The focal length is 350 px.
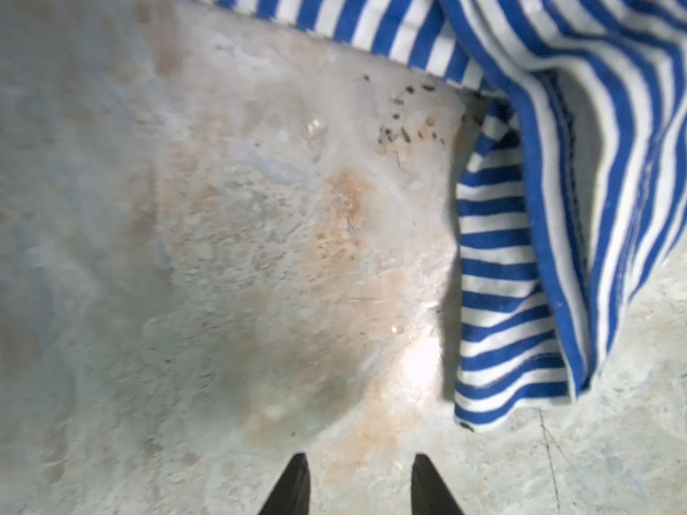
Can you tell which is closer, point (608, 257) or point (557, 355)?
point (608, 257)

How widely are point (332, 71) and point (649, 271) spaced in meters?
0.112

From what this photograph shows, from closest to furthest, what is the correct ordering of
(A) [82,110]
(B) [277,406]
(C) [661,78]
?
1. (C) [661,78]
2. (A) [82,110]
3. (B) [277,406]

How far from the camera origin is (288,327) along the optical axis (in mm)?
117

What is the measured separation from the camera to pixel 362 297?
0.115 meters

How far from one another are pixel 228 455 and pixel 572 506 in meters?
0.134

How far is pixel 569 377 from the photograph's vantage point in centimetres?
10.8

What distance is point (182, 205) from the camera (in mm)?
109

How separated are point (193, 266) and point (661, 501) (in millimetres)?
196

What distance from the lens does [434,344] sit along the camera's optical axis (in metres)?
0.118

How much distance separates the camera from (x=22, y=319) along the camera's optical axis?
117 mm

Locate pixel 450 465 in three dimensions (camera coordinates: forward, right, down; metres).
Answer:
(0.129, 0.040, 0.073)

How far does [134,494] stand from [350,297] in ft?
0.346

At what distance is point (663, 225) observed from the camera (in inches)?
3.96

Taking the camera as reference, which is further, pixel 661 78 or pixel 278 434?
pixel 278 434

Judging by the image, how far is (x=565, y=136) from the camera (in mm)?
87

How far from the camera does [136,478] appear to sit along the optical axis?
130 mm

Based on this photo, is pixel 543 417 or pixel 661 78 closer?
pixel 661 78

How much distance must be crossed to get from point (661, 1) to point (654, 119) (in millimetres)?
33

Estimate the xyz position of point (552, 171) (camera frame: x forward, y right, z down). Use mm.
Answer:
(90, 54, -21)

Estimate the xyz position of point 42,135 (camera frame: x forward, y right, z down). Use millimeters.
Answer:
(105, -85, -32)

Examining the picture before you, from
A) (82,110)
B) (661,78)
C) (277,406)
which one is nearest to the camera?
(661,78)
